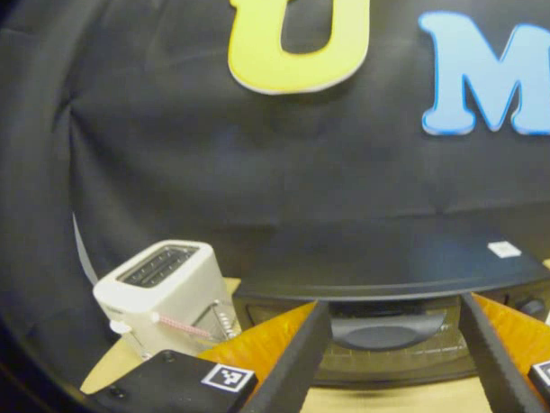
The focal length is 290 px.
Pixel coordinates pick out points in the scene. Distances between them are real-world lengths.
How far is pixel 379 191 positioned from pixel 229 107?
0.365 metres

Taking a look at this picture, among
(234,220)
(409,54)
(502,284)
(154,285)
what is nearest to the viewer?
(502,284)

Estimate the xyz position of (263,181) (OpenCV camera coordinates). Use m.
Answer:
(-0.025, -0.056, 0.595)

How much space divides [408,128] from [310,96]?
0.681ft

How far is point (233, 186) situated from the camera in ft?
2.007

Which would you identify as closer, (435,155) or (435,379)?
(435,379)

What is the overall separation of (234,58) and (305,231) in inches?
16.58

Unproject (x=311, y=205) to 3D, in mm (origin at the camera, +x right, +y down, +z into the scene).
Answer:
(76, -3, 590)

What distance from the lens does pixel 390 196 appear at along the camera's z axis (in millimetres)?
542

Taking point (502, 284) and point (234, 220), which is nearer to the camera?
point (502, 284)

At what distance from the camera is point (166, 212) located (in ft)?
2.217

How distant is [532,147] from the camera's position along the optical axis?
0.421m

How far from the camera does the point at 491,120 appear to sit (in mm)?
440

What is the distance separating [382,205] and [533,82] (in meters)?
0.484

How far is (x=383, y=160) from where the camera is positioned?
1.723 ft

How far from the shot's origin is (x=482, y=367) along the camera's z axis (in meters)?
0.078

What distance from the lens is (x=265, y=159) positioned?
22.76 inches

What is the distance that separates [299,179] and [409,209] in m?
0.236

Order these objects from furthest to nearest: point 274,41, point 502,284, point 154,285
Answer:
point 274,41 > point 154,285 > point 502,284

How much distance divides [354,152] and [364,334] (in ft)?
1.325

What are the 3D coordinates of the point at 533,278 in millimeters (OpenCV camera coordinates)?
(250, 98, 199)

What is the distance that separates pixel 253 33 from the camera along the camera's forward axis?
519 mm

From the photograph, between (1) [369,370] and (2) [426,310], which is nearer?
(2) [426,310]
